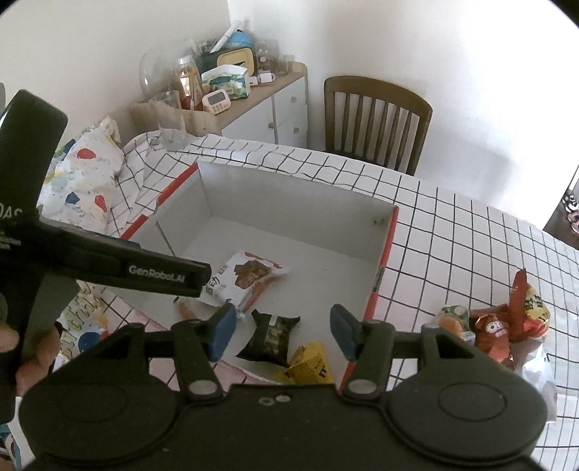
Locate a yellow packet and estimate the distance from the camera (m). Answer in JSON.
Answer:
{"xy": [311, 367], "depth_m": 0.229}

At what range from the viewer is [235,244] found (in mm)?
377

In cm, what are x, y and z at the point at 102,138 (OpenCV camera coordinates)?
(-42.6, -25.4, 49.3)

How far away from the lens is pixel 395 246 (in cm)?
35.8

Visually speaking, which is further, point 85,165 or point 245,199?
point 85,165

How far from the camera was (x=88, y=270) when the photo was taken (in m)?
0.093

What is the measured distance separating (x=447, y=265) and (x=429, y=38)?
2.743 feet

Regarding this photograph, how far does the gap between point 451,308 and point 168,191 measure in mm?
366

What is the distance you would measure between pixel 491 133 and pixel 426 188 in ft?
2.264

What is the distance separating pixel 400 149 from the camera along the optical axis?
2.970 feet

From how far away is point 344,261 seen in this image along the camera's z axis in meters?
0.344

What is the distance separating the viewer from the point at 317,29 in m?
0.768

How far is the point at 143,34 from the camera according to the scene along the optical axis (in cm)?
55.0

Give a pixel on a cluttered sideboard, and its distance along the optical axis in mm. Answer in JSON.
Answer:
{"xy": [231, 94], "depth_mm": 692}

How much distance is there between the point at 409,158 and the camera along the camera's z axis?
887 mm

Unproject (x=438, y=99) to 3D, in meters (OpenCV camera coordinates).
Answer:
(0.569, -0.544, 0.767)

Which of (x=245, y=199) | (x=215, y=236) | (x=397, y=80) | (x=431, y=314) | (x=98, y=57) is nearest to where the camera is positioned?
(x=431, y=314)

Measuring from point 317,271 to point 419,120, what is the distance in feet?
2.457

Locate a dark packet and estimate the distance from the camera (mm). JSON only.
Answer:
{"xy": [271, 336], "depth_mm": 257}

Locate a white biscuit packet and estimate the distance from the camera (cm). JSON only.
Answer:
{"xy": [246, 277], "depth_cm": 30.5}

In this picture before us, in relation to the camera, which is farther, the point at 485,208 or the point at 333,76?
the point at 333,76
